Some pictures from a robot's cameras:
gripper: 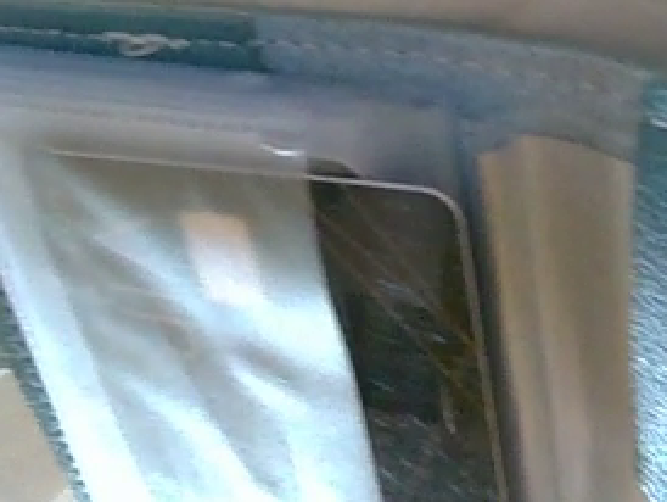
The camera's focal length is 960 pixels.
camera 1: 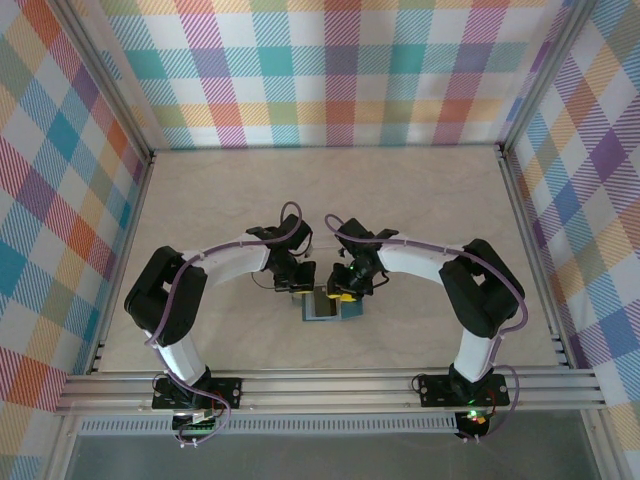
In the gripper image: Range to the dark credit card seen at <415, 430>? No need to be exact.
The camera is 10 centimeters from the dark credit card seen at <415, 430>.
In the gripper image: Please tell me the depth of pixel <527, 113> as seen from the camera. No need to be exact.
About 8 centimeters.
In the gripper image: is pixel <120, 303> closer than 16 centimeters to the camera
Yes.
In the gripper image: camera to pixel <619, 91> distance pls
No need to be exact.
That's 8 centimeters.
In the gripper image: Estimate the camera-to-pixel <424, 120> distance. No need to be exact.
That's 9 centimeters.
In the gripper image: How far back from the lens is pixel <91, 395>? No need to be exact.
Approximately 14 centimeters.
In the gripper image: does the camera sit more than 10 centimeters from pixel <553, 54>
No.
